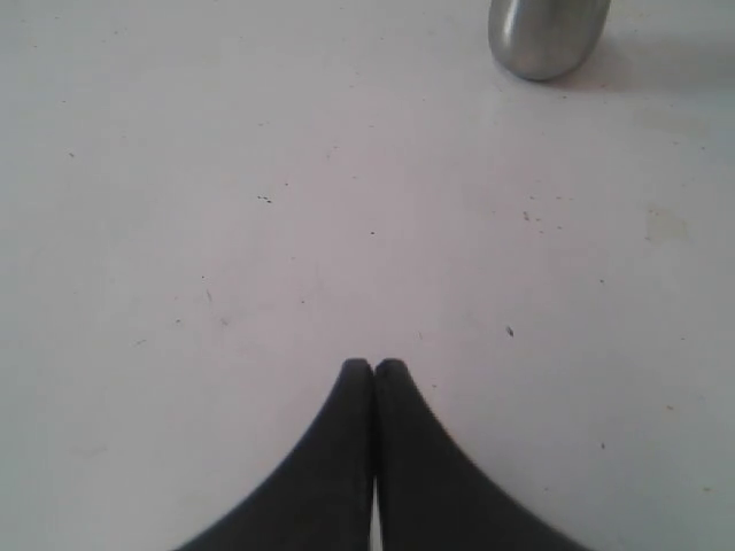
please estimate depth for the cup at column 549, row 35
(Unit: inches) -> 14.2
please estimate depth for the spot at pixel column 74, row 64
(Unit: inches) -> 16.0
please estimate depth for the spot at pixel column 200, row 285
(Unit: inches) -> 11.1
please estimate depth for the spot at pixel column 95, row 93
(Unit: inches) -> 15.2
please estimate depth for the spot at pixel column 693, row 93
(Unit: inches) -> 15.7
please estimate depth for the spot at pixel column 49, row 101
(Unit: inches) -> 14.9
